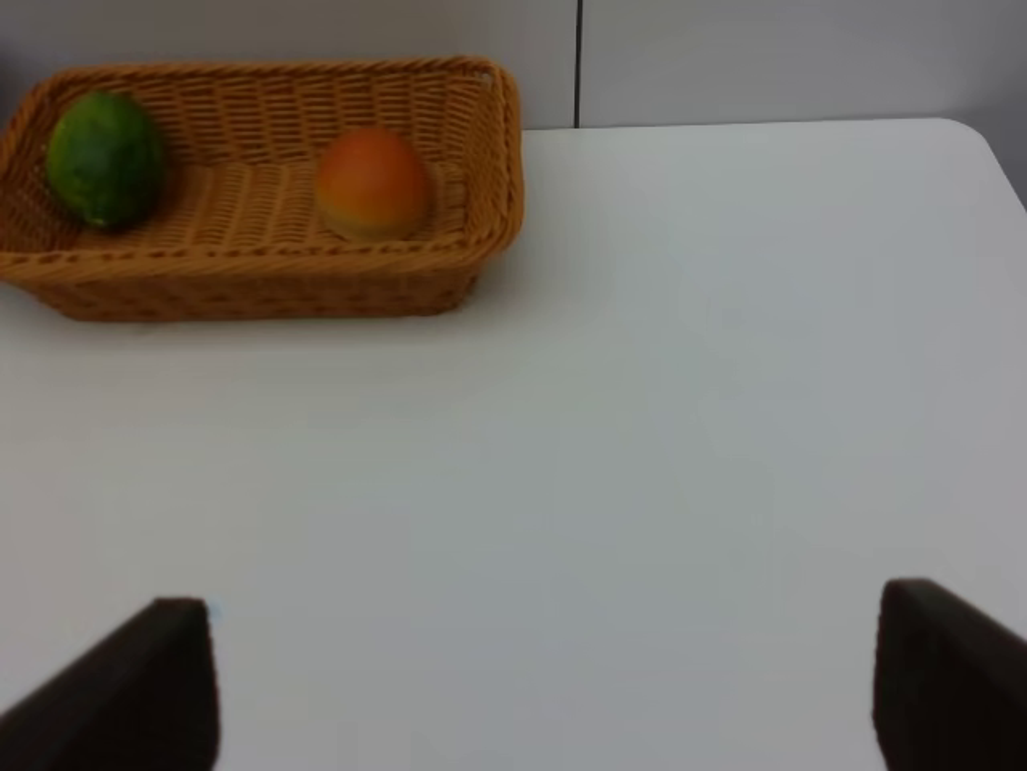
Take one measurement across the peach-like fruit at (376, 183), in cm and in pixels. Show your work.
Real span ≈ 6.6 cm
Edges: (316, 183), (432, 183)
Apparent span = 432 − 316 = 116 px
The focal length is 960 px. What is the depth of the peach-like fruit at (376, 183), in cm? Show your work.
Distance = focal length × real span ÷ apparent span = 960 × 6.6 ÷ 116 = 54.6 cm
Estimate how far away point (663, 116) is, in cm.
66.7
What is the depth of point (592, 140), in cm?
66.4
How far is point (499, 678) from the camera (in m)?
0.390
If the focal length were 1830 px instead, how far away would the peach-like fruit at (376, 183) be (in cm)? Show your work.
Distance = focal length × real span ÷ apparent span = 1830 × 6.6 ÷ 116 = 104.1 cm
